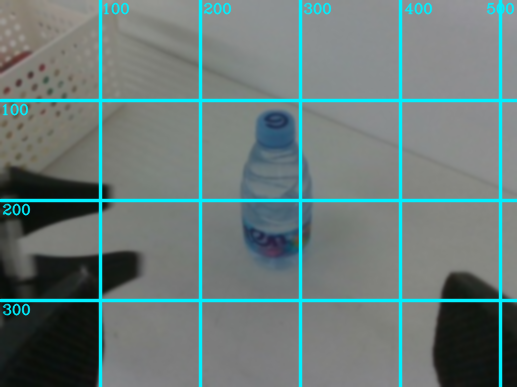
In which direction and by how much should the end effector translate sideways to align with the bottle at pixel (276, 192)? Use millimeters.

Right 25 mm

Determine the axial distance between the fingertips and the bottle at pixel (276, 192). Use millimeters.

323 mm

